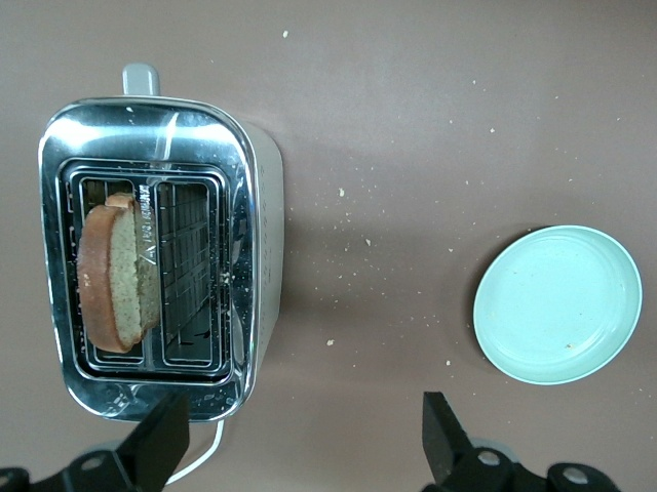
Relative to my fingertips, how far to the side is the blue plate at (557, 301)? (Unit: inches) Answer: right 11.3 in
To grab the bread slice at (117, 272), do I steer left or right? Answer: left
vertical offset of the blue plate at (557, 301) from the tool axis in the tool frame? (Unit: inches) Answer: down 1.1 in
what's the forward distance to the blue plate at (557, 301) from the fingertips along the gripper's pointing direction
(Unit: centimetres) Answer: 31.8 cm
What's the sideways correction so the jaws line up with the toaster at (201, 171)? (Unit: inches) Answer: left 3.1 in
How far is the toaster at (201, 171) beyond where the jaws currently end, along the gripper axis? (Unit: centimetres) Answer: 11.6 cm
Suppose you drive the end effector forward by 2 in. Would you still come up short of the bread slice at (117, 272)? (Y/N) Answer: Y
